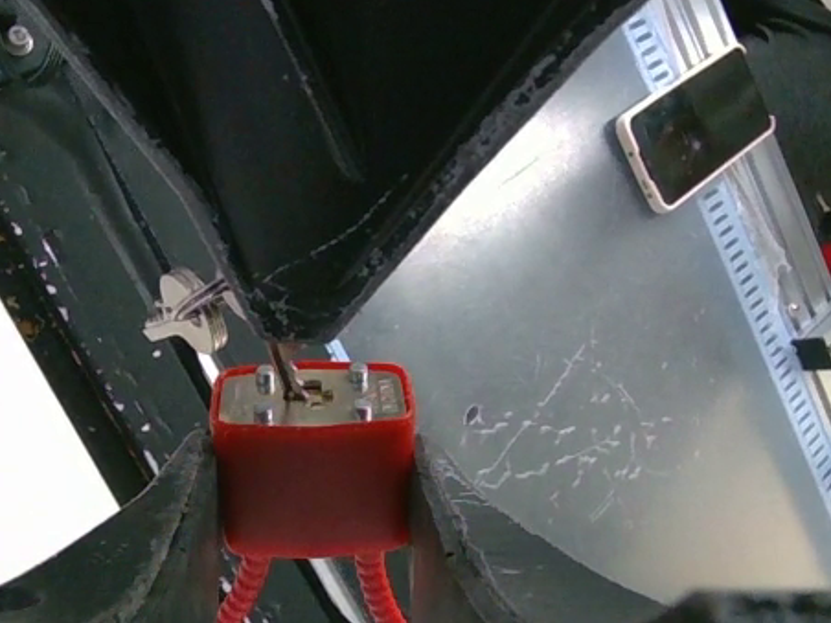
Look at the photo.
**Question:** Suppose the small red padlock located at column 313, row 454 and the phone located at column 692, row 129 trade spots. Would the small red padlock located at column 313, row 454 then be the one farther left in the image?
**Answer:** No

**Question:** If the image is given a quarter turn clockwise, would the small red padlock located at column 313, row 454 end up above or below the phone located at column 692, row 129?
**Answer:** Above

